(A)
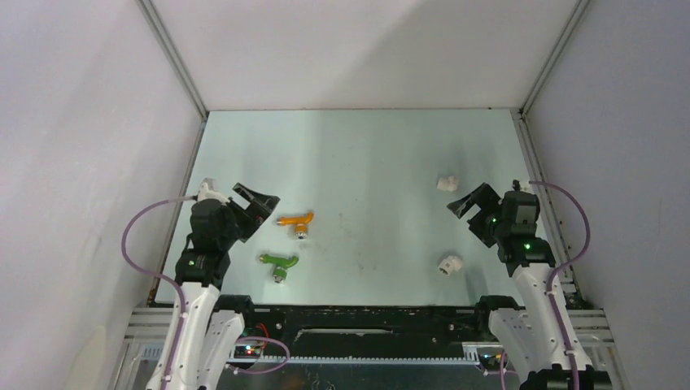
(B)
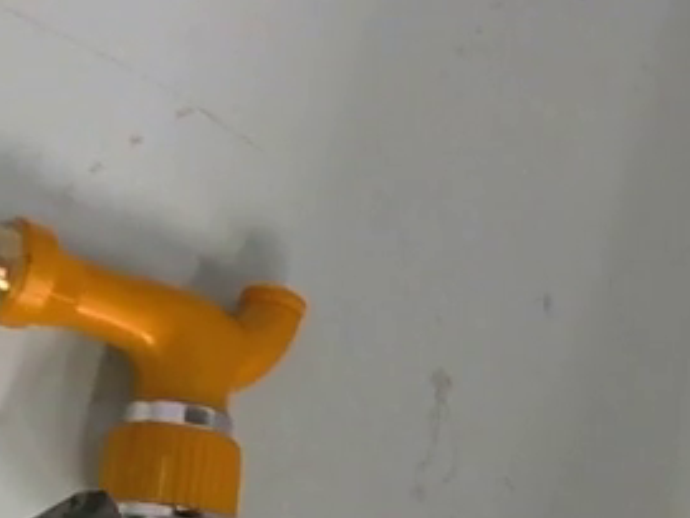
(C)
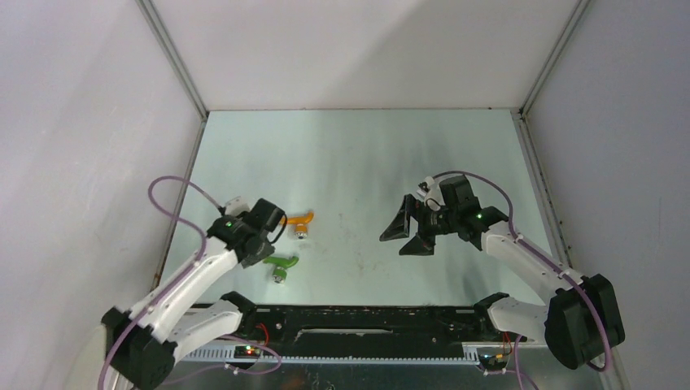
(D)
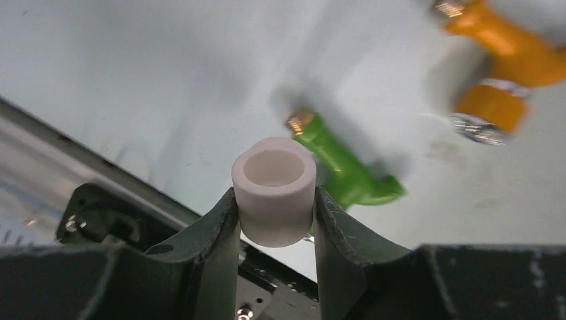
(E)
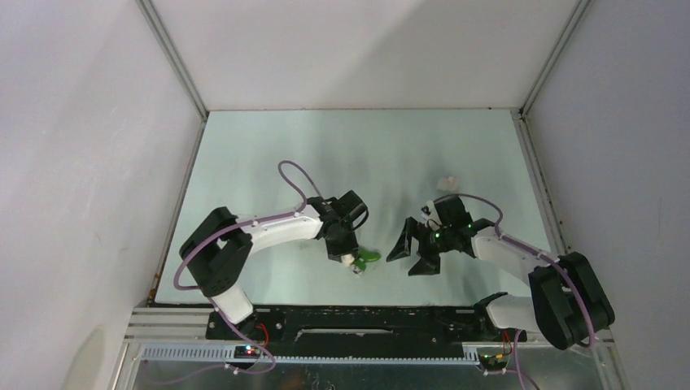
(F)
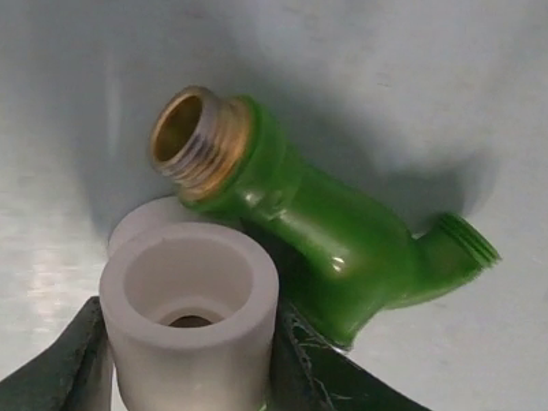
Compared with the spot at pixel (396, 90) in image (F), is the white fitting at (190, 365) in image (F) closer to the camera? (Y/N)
Y

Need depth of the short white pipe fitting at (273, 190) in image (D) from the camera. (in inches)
Around 4.2 inches.

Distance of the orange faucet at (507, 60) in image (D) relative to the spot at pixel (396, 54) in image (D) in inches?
Close to 2.7 inches.

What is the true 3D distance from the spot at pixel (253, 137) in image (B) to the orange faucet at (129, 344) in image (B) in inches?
They're about 3.4 inches apart.

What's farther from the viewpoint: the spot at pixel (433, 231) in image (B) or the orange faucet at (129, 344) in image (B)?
It's the spot at pixel (433, 231) in image (B).

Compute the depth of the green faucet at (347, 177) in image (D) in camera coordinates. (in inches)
The camera is 8.4 inches from the green faucet at (347, 177) in image (D).

